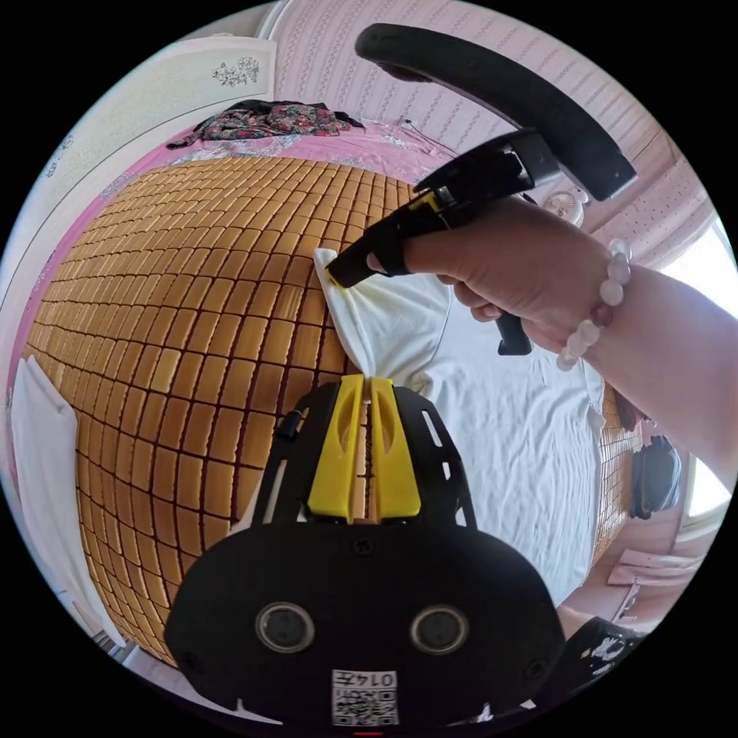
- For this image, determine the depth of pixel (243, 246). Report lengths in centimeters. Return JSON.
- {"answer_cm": 21.5}
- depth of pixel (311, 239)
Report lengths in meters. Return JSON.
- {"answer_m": 0.245}
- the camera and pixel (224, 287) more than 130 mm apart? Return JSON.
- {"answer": true}
